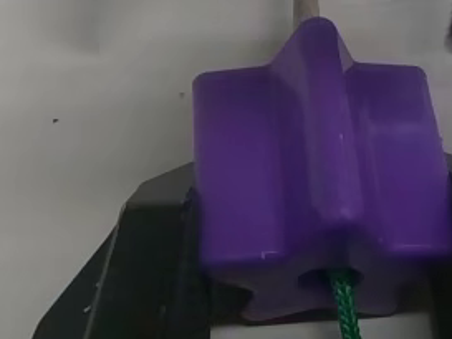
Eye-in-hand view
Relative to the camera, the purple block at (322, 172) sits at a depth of 7.2 cm.
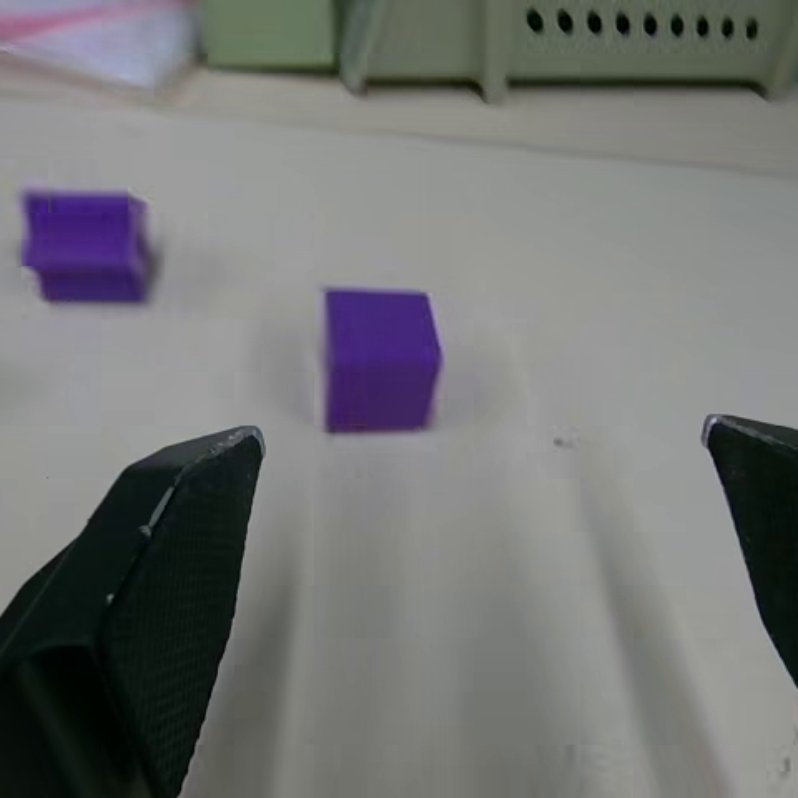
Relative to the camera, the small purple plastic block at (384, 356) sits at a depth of 15.8 cm.
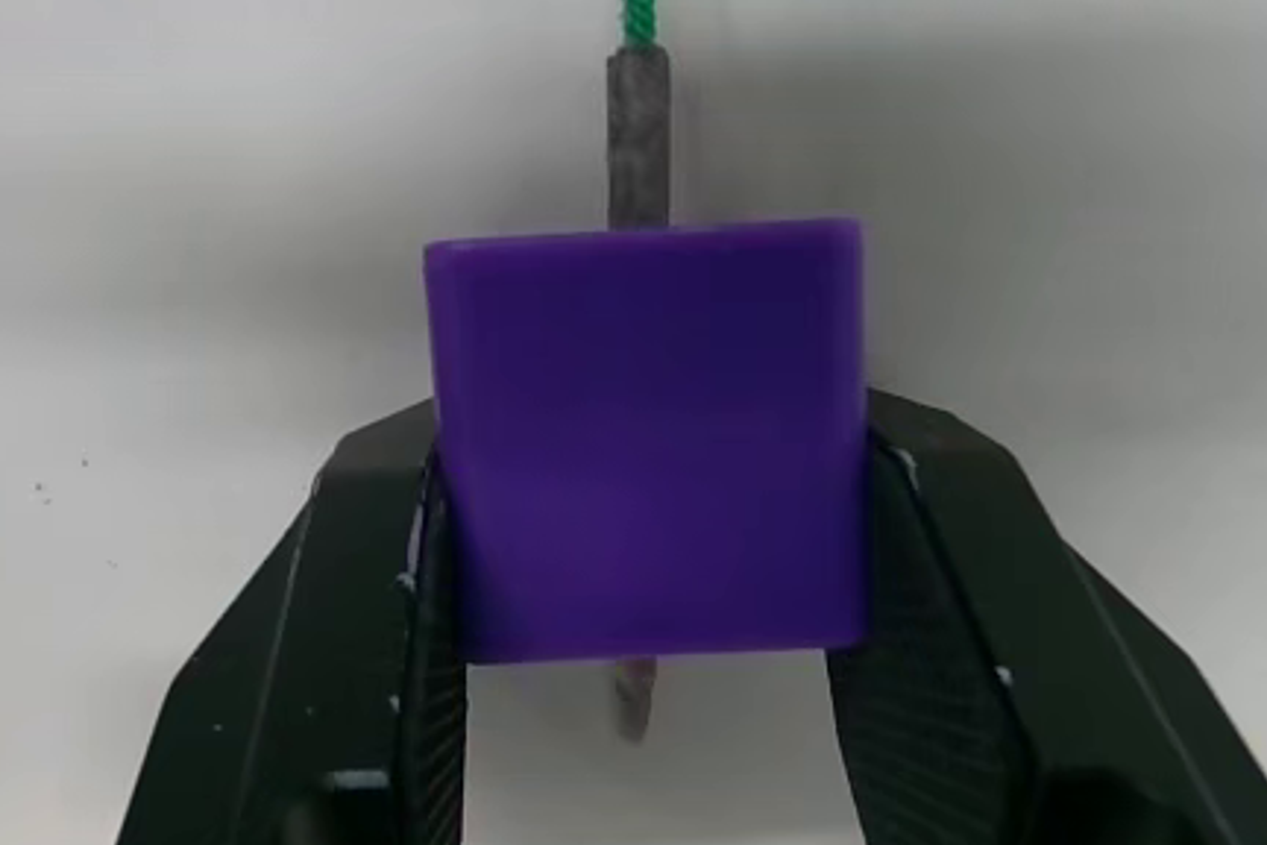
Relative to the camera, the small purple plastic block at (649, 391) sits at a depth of 7.6 cm.
